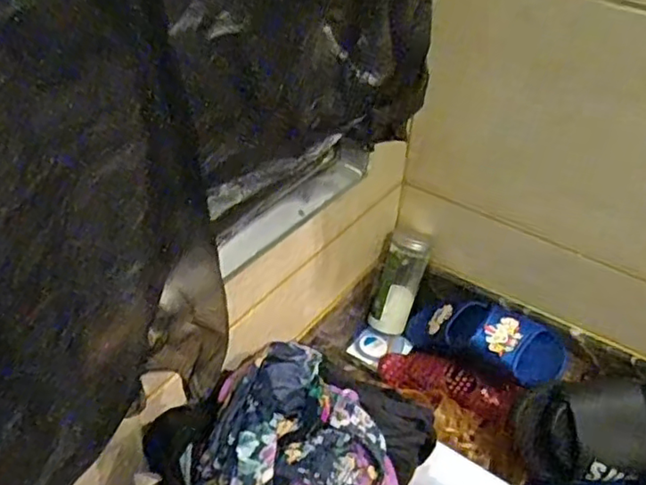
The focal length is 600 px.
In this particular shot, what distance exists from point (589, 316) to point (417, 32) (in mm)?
492

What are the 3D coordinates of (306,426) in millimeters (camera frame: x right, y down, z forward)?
(-14, 156, 511)

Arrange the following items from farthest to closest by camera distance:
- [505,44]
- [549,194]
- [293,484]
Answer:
[549,194] > [505,44] > [293,484]

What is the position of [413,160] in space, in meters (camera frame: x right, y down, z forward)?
(0.128, -0.115, 0.849)

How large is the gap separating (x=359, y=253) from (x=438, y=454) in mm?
346

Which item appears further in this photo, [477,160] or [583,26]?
[477,160]

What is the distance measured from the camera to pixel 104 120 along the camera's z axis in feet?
1.215

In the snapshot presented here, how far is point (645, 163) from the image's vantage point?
2.284 ft

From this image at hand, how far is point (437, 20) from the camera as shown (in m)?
0.725

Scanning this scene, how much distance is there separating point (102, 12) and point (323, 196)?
1.048 ft

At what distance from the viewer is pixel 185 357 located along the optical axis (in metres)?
0.488

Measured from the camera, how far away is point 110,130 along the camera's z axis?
1.234 feet

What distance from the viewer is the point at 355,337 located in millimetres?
913

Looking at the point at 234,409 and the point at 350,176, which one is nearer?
the point at 234,409

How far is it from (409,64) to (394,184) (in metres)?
0.337

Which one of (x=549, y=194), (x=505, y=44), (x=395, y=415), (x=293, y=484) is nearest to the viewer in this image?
(x=293, y=484)

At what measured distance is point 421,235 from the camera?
0.904 metres

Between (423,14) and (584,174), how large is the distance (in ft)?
1.156

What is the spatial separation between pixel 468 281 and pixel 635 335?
0.232 metres

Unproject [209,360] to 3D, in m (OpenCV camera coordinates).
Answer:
(-0.089, 0.093, 0.478)

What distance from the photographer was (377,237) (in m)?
0.918

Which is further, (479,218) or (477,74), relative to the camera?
(479,218)

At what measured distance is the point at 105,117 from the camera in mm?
370
